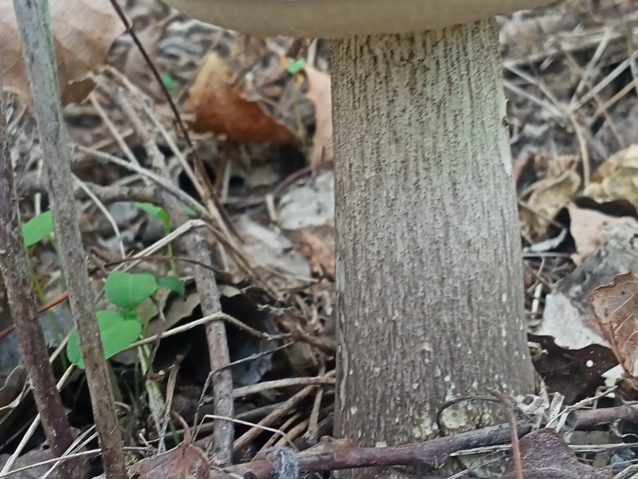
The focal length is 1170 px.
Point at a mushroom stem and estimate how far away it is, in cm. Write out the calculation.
Location: (425, 233)
Endpoints: (421, 32), (425, 434)
Apparent span = √((425 - 421)² + (434 - 32)²) = 402 px
True span ≈ 8.3 cm
Depth = focal length · true span / apparent span = 1170 · 8.3 / 402 = 24.2 cm
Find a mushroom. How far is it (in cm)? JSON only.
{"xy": [415, 8], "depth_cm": 19.3}
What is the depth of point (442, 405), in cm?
24.7
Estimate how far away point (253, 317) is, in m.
0.306
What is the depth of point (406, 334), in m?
0.245
